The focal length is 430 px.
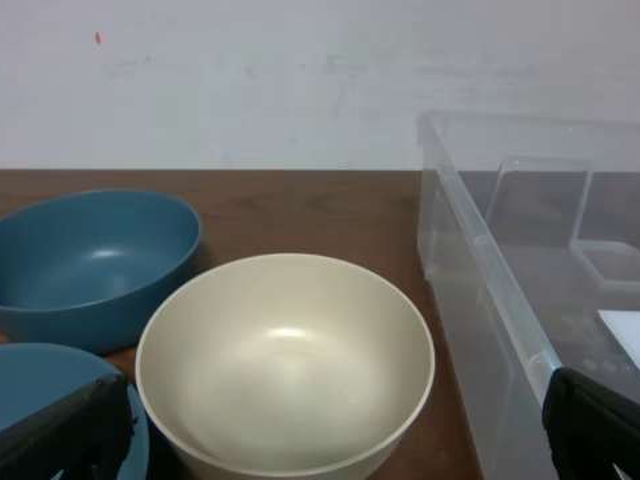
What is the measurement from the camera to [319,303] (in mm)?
332

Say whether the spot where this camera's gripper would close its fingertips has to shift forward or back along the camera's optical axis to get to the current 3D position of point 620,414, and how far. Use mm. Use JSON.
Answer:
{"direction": "back", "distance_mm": 24}

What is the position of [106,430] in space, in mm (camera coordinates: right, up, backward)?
(-43, -38, -87)

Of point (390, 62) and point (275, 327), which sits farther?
point (390, 62)

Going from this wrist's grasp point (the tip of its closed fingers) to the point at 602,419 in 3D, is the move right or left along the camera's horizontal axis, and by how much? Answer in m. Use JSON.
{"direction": "right", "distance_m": 0.049}

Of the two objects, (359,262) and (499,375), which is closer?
(499,375)

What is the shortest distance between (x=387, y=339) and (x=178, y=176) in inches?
16.07

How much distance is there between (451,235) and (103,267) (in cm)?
31.5

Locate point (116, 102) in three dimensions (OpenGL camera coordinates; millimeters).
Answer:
(-260, 177, -557)

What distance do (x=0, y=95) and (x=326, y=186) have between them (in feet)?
1.380

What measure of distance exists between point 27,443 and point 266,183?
528 millimetres

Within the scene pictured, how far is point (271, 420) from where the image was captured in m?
0.278

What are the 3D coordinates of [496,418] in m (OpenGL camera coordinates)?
(0.093, -0.093, -0.223)

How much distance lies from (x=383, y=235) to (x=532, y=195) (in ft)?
0.522

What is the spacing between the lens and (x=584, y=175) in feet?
1.400

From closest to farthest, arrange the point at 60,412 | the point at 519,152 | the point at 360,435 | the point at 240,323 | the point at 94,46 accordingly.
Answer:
the point at 60,412 < the point at 360,435 < the point at 240,323 < the point at 519,152 < the point at 94,46

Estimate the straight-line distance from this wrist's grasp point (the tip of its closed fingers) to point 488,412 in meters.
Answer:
0.182

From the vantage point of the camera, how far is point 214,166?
2.009ft

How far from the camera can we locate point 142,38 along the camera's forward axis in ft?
1.710

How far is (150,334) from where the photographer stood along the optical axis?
251 millimetres

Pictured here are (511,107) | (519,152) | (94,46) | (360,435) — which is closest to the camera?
(360,435)

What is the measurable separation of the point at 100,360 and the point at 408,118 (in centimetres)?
49.8

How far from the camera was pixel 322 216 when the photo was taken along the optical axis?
1.671 ft

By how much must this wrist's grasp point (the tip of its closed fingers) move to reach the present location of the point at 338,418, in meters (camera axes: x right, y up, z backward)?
(0.010, -0.082, -0.186)

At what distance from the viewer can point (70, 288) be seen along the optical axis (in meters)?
0.381

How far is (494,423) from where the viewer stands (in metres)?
0.228
